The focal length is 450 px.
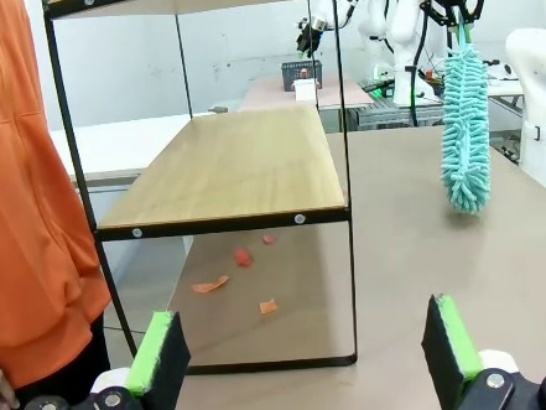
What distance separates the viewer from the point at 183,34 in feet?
11.247

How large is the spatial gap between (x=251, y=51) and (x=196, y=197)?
131.81 inches

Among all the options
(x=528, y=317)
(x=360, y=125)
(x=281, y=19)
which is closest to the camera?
(x=528, y=317)

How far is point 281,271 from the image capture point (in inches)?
22.00

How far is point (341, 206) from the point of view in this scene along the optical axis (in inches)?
13.04

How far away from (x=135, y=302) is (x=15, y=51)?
1.704 meters

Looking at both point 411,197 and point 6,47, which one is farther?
point 411,197

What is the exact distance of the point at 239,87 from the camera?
3.608 metres

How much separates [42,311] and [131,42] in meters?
2.912

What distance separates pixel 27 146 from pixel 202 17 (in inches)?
125.60

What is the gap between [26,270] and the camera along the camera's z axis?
1.565ft

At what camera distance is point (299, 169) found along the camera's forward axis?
1.373 ft

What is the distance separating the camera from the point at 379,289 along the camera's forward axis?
499mm

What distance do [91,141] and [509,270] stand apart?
50.38 inches

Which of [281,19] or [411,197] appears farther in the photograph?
[281,19]

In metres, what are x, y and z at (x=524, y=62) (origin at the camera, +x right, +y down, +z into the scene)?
(0.582, -0.321, 0.887)

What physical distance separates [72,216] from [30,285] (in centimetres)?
16.4

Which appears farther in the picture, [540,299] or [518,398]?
[540,299]

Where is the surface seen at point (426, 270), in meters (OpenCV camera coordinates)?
(0.186, 0.081, 0.522)

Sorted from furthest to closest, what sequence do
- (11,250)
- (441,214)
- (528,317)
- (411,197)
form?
(411,197) → (441,214) → (11,250) → (528,317)

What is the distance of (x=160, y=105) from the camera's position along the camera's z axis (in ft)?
11.888

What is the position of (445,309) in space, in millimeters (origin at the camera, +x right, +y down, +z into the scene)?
(51, 31, 124)

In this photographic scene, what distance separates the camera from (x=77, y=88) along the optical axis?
2.161 metres
